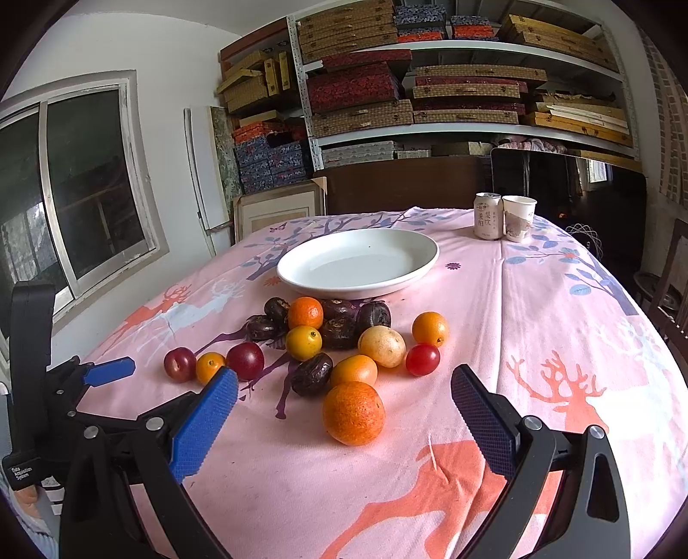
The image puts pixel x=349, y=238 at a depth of 51.6 cm.
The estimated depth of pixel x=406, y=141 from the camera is 123.2 cm.
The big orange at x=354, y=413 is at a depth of 15.4 cm.
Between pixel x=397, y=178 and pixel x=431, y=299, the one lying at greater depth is pixel x=397, y=178.
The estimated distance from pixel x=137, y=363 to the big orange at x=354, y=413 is 33.0 cm.
